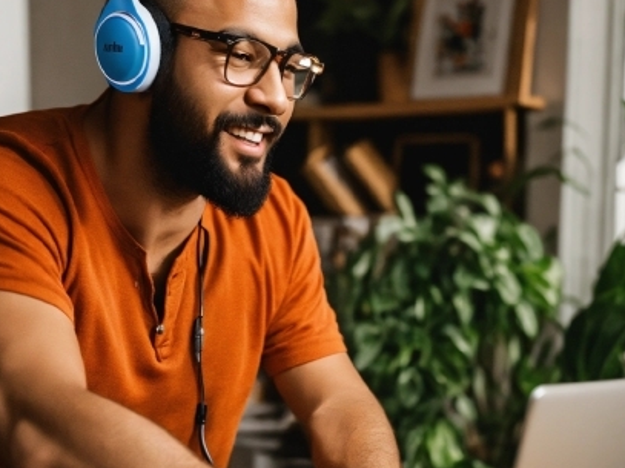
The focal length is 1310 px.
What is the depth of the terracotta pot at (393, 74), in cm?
379.1
